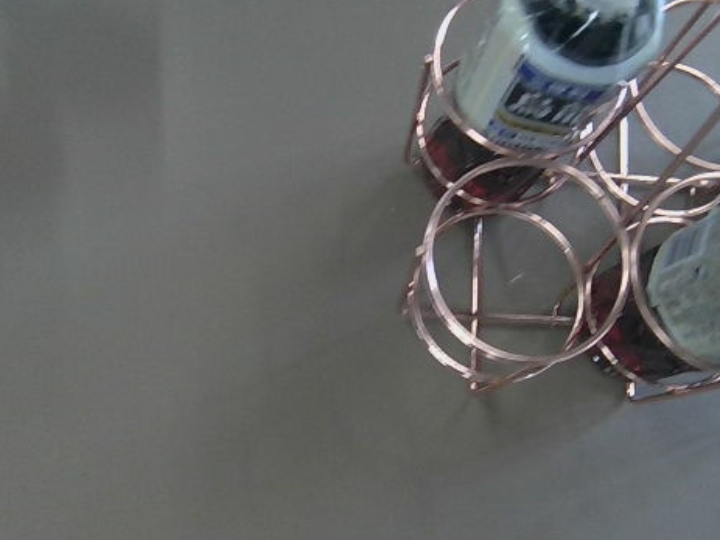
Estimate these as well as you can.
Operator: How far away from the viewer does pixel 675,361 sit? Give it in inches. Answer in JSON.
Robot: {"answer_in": 12.5}
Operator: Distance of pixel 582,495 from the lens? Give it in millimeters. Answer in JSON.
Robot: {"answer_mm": 372}
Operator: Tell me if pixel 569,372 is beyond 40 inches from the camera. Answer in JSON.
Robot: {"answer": false}
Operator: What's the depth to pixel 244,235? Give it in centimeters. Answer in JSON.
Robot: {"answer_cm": 40.7}
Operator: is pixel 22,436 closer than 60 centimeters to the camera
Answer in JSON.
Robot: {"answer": true}
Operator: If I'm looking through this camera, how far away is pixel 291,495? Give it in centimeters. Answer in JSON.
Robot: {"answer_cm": 36.7}
